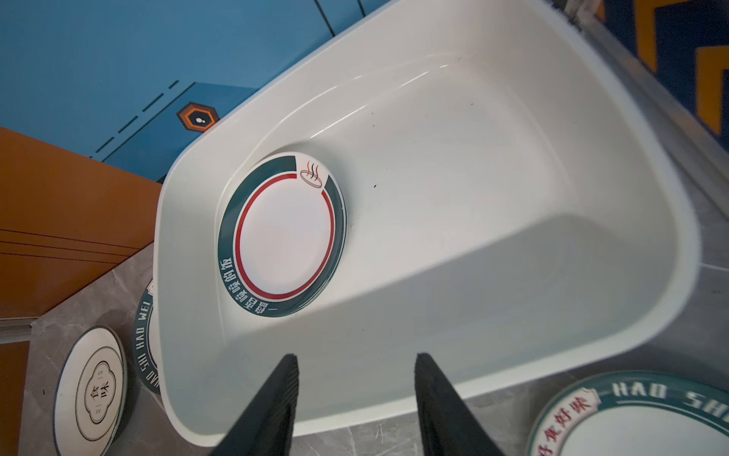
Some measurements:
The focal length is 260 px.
> Is the spot at (164, 220) more in the foreground than the spot at (491, 195)?
Options: Yes | No
No
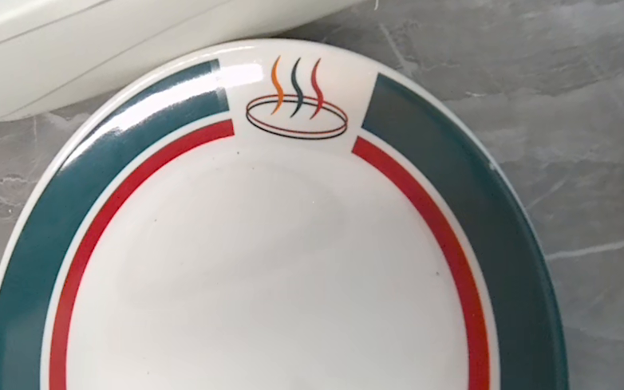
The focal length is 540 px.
> Is the spot at (396, 82) more in the foreground than the spot at (126, 128)?
Options: No | Yes
Yes
